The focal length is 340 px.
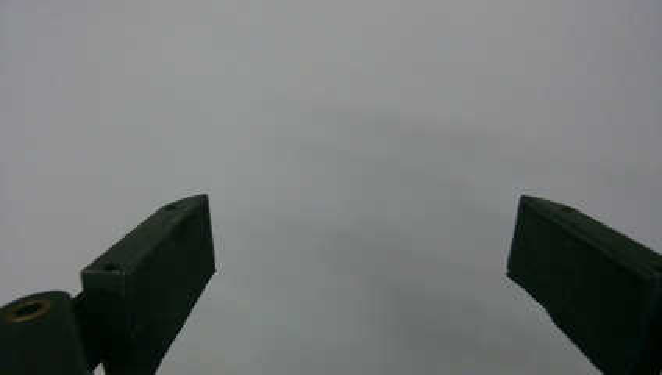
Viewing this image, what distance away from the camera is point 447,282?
0.459 ft

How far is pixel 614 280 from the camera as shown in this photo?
0.214 ft

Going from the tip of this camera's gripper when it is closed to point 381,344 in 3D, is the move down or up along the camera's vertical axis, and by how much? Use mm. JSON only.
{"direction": "down", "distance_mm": 53}

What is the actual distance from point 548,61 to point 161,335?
0.245 meters

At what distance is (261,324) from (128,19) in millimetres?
237

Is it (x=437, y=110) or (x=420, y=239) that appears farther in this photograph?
(x=437, y=110)

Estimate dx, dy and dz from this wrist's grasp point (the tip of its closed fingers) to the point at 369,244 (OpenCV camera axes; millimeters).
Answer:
(8, 19, 37)

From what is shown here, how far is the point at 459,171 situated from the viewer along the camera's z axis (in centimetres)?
16.8

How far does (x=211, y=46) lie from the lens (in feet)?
0.733

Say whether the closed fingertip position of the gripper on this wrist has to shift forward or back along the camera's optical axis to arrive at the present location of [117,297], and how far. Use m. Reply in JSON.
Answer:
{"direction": "back", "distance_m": 0.054}

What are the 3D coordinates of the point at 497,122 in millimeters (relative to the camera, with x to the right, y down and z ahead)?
(91, -35, 184)

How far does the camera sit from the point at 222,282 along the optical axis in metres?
0.142

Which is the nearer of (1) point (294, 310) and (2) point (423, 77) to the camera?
(1) point (294, 310)

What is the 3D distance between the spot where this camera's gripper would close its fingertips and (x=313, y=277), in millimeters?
46

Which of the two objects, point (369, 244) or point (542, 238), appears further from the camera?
point (369, 244)

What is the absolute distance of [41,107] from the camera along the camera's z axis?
0.646ft

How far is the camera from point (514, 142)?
0.579ft

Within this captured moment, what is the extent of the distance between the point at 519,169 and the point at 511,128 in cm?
2.7

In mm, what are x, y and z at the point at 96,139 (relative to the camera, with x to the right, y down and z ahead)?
(-128, -26, 184)

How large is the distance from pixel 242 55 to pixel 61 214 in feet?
0.440

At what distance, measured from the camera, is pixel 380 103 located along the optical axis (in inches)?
7.60

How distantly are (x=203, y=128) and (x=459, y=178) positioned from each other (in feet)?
0.450

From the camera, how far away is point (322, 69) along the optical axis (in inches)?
8.23

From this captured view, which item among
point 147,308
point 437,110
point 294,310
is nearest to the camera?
point 147,308

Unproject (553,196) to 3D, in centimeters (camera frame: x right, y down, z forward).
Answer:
(10.6, 0.4, 16.0)

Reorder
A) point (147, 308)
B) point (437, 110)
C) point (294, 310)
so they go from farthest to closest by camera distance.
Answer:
point (437, 110) > point (294, 310) > point (147, 308)

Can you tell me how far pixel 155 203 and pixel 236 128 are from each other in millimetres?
57
